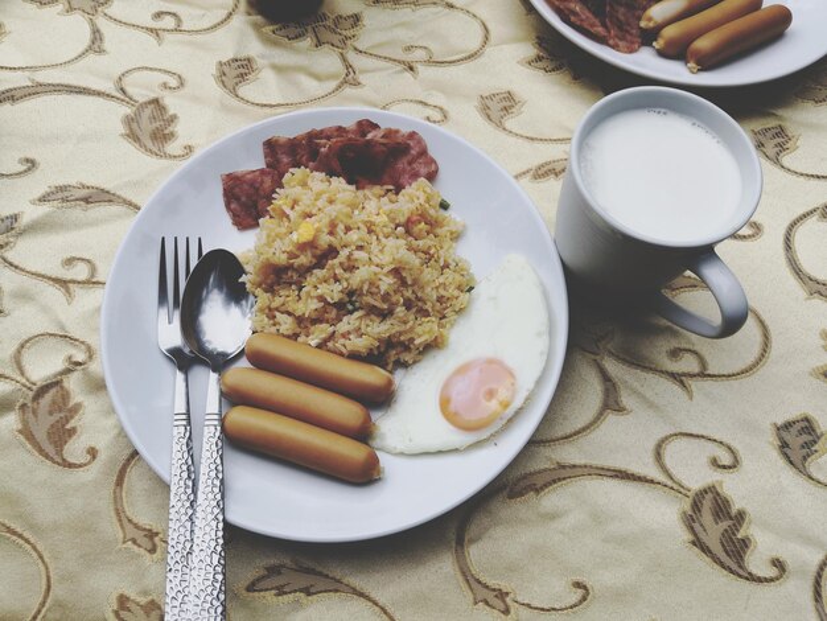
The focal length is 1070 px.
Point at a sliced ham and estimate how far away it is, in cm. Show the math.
Position in the image: (332, 159)
Edge pixels: (223, 188), (424, 143)
Size in pixels = sqrt((424 - 223)^2 + (188 - 143)^2) = 206 px
Physical size: about 11.7 cm
Distance = focal length * physical size / size in pixels = 1070 * 11.7 / 206 = 60.8 cm
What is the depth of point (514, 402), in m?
0.542
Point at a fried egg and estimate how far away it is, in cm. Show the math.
Position in the image: (473, 369)
Edge pixels: (404, 451), (539, 282)
Size in pixels = sqrt((539 - 404)^2 + (451 - 282)^2) = 216 px
Physical size: about 11.3 cm
Distance = focal length * physical size / size in pixels = 1070 * 11.3 / 216 = 56.0 cm
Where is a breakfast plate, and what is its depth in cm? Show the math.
Position in the image: (279, 481)
Edge pixels: (105, 362), (564, 315)
Size in pixels = sqrt((564 - 105)^2 + (362 - 315)^2) = 461 px
Physical size: about 23.9 cm
Distance = focal length * physical size / size in pixels = 1070 * 23.9 / 461 = 55.5 cm
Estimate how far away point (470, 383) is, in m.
0.552
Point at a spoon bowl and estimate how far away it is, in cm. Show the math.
Position in the image: (215, 308)
Edge pixels: (214, 367), (218, 249)
Size in pixels = sqrt((218 - 214)^2 + (367 - 249)^2) = 118 px
Physical size: about 6.4 cm
Distance = focal length * physical size / size in pixels = 1070 * 6.4 / 118 = 58.0 cm
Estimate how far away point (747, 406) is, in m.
0.584
